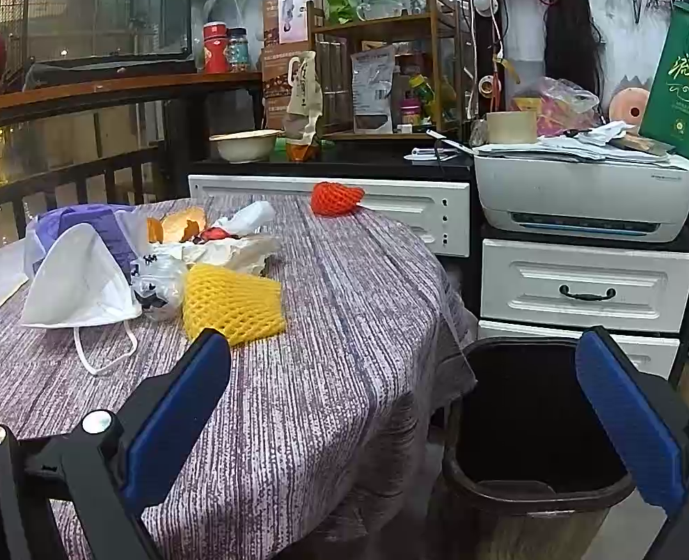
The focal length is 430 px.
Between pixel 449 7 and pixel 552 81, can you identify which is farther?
pixel 449 7

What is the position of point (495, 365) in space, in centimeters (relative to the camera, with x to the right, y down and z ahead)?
(21.6, 13.0, 59.2)

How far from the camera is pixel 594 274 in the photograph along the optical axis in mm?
706

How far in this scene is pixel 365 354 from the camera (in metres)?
0.308

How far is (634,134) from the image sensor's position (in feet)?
2.243

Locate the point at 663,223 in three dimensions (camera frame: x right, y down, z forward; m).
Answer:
(0.549, -0.079, 0.589)

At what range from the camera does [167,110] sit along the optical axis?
1568 mm

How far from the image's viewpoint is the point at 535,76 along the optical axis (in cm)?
92.9

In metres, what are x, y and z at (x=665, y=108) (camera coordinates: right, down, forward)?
(0.633, -0.322, 0.621)

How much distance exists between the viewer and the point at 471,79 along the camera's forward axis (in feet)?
3.227

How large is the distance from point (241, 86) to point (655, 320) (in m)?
1.377

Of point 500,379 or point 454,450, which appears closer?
point 454,450

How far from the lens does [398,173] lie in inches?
32.68

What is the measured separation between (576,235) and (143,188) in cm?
164.3

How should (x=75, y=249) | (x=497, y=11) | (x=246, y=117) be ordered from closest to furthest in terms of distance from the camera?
(x=75, y=249)
(x=497, y=11)
(x=246, y=117)

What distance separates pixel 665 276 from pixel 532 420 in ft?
1.223

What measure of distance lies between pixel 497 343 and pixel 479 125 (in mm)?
450

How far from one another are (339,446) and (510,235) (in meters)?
0.643

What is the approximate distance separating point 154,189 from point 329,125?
991mm

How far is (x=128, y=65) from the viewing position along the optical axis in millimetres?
964

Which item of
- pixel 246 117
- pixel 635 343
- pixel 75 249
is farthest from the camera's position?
pixel 246 117

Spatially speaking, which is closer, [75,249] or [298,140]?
[75,249]

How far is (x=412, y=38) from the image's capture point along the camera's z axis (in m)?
0.947
